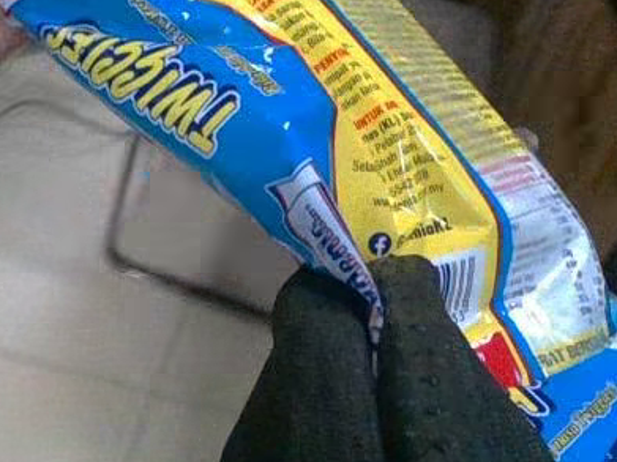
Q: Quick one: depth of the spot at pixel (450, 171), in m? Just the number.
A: 0.120
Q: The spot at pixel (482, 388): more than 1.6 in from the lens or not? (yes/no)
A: Yes.
